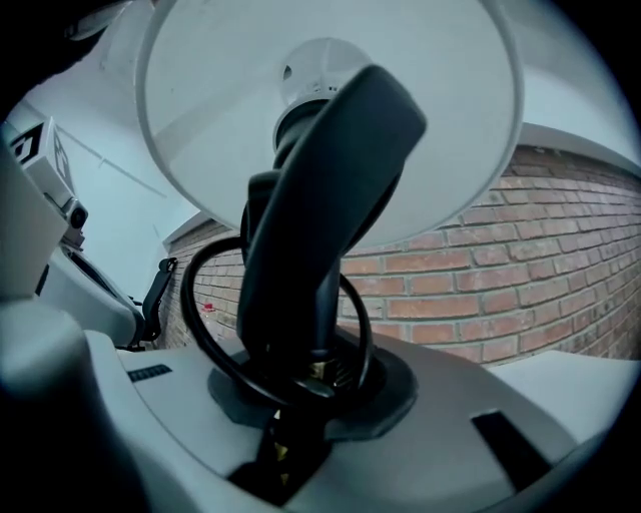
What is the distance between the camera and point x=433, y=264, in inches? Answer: 13.4
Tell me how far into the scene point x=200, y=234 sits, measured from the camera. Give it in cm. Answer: 109.7
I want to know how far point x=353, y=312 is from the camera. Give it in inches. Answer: 15.5
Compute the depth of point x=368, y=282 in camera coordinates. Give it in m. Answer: 0.404
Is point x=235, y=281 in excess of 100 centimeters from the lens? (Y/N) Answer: N
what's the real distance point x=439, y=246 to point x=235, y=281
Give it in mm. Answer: 800
